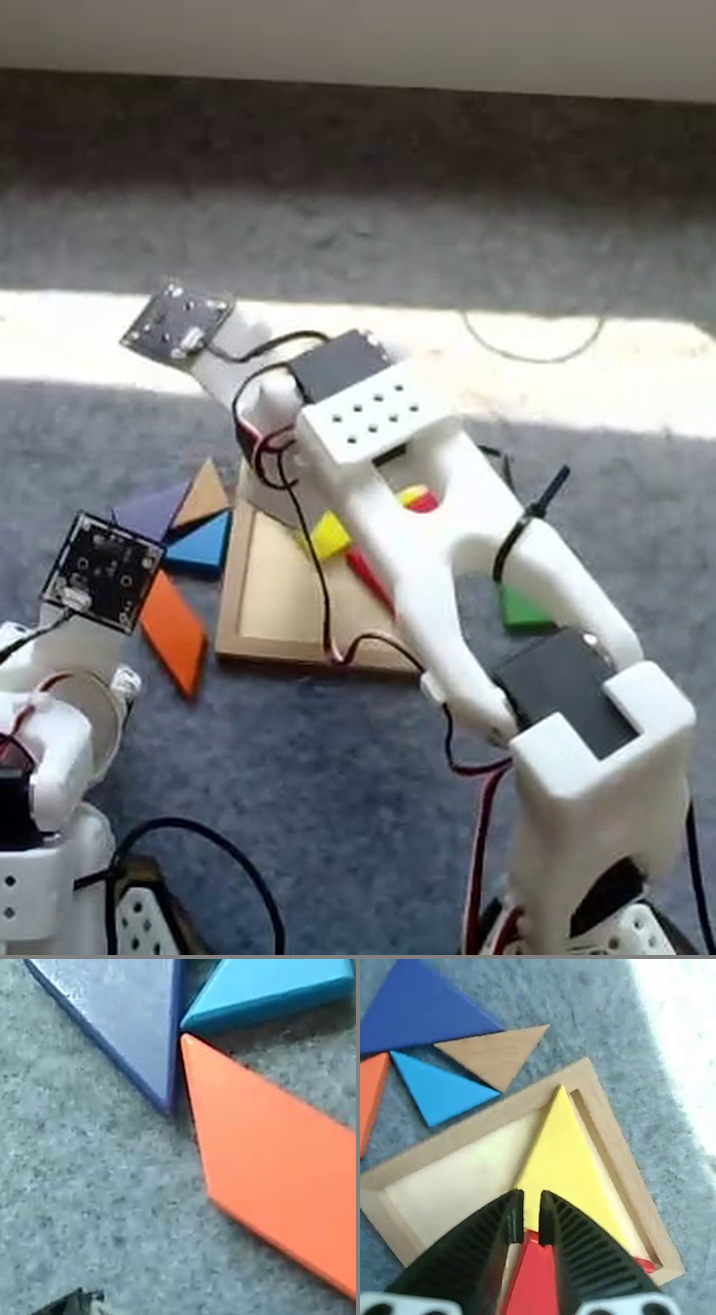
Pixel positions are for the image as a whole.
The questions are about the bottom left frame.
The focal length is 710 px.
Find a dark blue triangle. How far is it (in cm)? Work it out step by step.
Location: (122, 961)
Opposite edges: (25, 964), (184, 968)
Size in pixels = √((184 - 25)² + (968 - 964)²) = 159 px
Real size ≈ 3.4 cm
Depth = focal length × real size / size in pixels = 710 × 3.4 / 159 = 15.2 cm
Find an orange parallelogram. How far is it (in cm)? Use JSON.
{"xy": [308, 1187], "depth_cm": 13.1}
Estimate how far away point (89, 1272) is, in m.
0.148
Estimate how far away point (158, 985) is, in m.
0.143
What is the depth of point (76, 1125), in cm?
15.4
